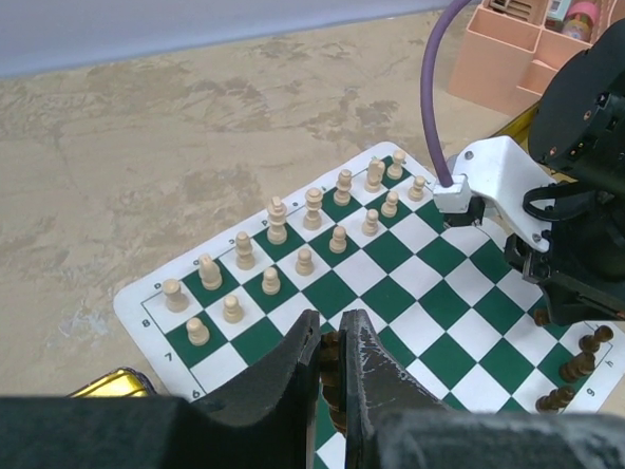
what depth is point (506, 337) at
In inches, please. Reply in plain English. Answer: The z-distance from the camera to point (506, 337) is 15.1 inches.
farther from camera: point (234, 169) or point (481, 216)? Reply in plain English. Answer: When point (234, 169) and point (481, 216) are compared by camera distance, the farther is point (234, 169).
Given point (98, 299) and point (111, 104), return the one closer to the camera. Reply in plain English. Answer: Of point (98, 299) and point (111, 104), the one in front from the camera's view is point (98, 299).
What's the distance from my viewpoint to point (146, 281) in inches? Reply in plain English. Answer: Measured from the camera, point (146, 281) is 16.0 inches away.
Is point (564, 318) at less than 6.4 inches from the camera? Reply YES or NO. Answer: NO
